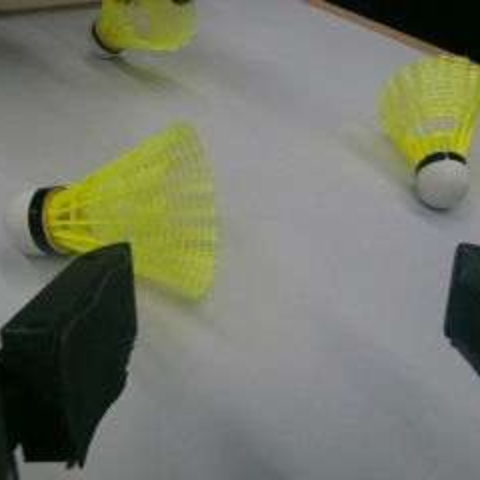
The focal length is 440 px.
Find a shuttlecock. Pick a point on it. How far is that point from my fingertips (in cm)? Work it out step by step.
Where the fingertips would meet: at (287, 265), depth ≈ 11.2 cm
Shuttlecock: at (435, 93), depth ≈ 24.1 cm
Ahead = object depth − fingertip depth = 24.1 − 11.2 = 12.9 cm
Right of the fingertips ≈ 9.2 cm
Down from the fingertips ≈ -8.8 cm
Distance = √(ahead² + right² + down²) = √(12.9² + 9.2² + (-8.8)²) = 18.1 cm
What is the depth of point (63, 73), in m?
0.295
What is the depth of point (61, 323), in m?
0.064
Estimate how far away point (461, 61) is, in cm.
24.2
